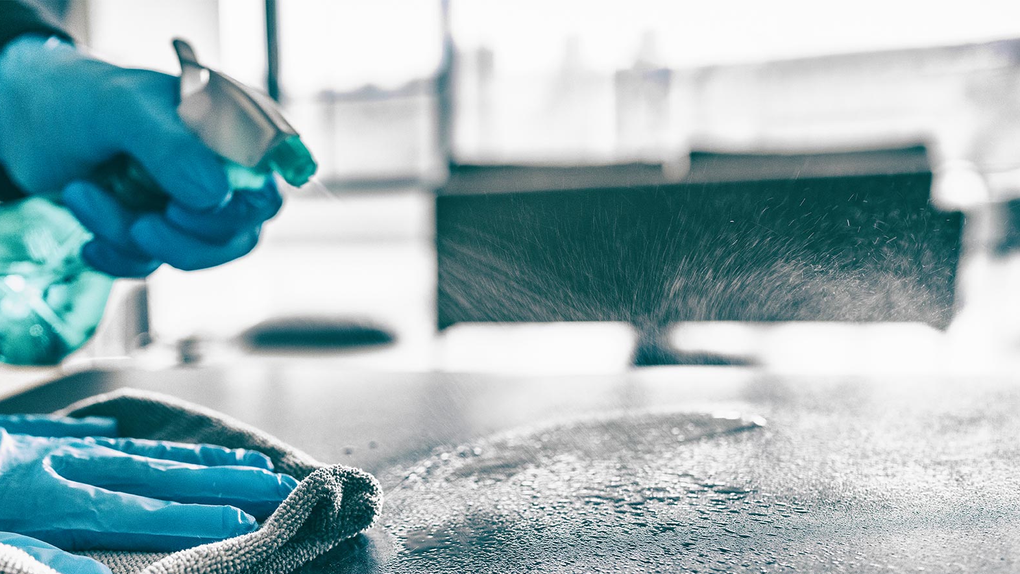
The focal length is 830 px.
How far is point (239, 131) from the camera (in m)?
0.35
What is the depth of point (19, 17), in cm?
45.4
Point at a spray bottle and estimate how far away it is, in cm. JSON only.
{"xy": [47, 239], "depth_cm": 40.9}
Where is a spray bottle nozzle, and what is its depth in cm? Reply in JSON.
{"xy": [240, 123], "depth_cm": 35.2}
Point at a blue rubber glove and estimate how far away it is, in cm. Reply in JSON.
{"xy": [100, 124], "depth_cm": 40.2}
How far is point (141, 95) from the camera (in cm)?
38.9
